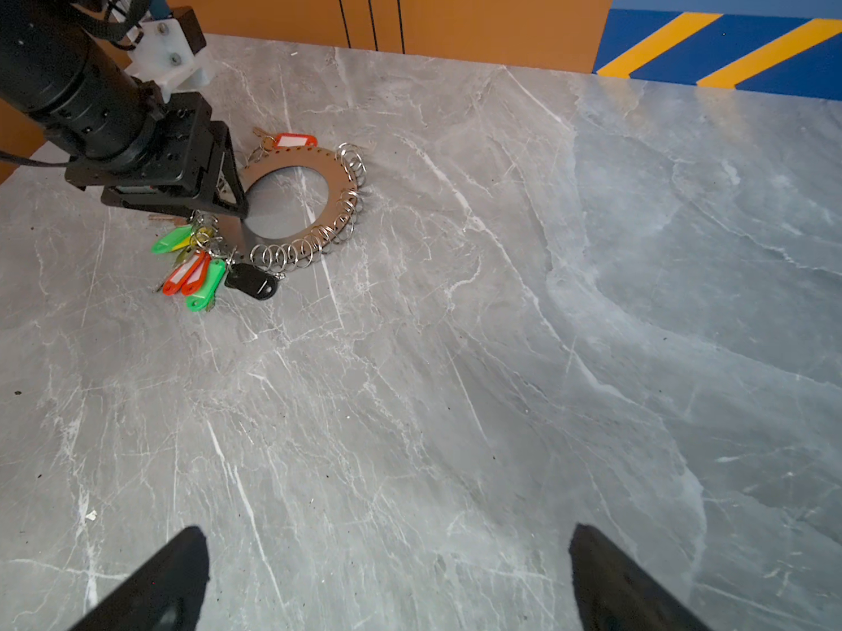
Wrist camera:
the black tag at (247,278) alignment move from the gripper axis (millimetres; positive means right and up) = (-113, -23)
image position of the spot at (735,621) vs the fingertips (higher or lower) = lower
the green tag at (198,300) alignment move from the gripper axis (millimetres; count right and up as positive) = (-153, -37)
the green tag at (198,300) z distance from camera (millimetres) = 317
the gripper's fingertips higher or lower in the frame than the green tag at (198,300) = lower
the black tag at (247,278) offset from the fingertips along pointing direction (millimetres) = 244
